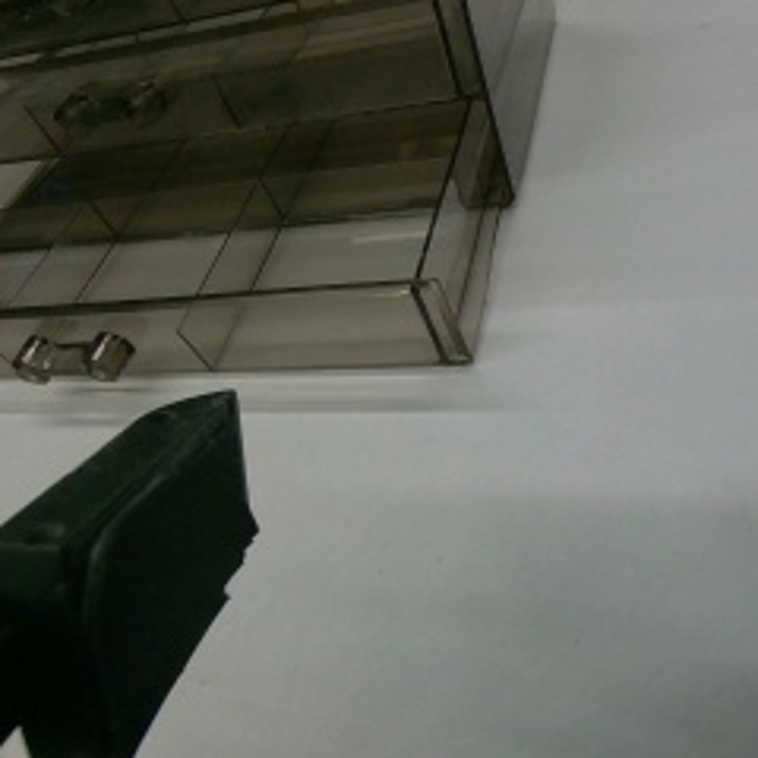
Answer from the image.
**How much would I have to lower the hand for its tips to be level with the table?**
Approximately 4 centimetres.

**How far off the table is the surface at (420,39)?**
Approximately 6 centimetres.

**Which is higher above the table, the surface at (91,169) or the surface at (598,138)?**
The surface at (91,169).

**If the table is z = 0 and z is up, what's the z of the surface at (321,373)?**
Approximately 0 centimetres.

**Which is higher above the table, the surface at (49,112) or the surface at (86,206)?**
The surface at (49,112).

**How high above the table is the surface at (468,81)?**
Approximately 4 centimetres.

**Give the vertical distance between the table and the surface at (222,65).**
Approximately 6 centimetres.

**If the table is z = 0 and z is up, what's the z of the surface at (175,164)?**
Approximately 3 centimetres.

